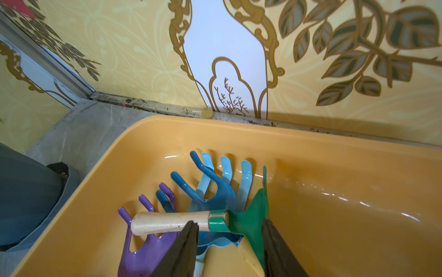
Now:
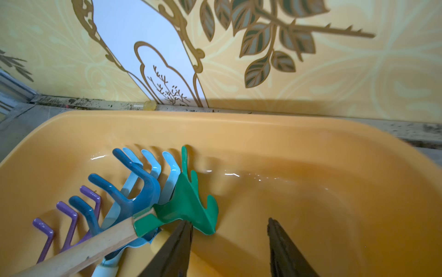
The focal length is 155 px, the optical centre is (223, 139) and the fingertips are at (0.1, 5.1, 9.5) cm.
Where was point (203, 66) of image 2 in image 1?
[278, 82]
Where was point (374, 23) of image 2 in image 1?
out of view
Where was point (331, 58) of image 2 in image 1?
[426, 87]
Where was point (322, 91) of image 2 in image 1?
[402, 116]
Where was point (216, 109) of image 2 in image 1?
[275, 121]
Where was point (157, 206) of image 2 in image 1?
[230, 213]
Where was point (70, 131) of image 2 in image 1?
[152, 132]
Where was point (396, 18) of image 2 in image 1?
out of view
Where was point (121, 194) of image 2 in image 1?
[197, 194]
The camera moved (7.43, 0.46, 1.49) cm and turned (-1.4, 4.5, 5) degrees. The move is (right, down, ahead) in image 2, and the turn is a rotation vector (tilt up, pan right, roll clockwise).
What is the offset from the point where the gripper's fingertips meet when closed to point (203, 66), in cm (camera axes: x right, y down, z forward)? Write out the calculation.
In image 1: (278, 82)
Lens distortion: small
Corrected for the turn = (278, 82) rotated by (1.4, -4.5, -5) degrees = (260, 75)
Shift in x = 260 - 203 = 57 px
Pixels from centre = 260 - 223 = 37 px
Depth = (focal length × move right - pixels from centre × move ahead) / shift = (155 × 7.43 - 37 × 1.49) / 57 = (1151.65 - 55.13) / 57 = 1096.52 / 57 = 19.2 cm
Right of the camera ≈ -2.5 cm
Down from the camera ≈ -8.4 cm
Offset = (right, down, depth) - fingertips = (-2.5, -8.4, 19.2) - (0.1, 5.1, 9.5) = (-2.6, -13.5, 9.7) cm
Would closing now pinch that exact spot? no
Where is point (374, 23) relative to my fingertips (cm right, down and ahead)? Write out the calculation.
In image 1: out of view, so can't triangulate
Depth ≈ 11.7 cm
Right of the camera ≈ 11.4 cm
Down from the camera ≈ -8.2 cm
Offset = (right, down, depth) - fingertips = (11.4, -8.2, 11.7) - (0.1, 5.1, 9.5) = (11.3, -13.3, 2.2) cm
Would closing now pinch that exact spot? no
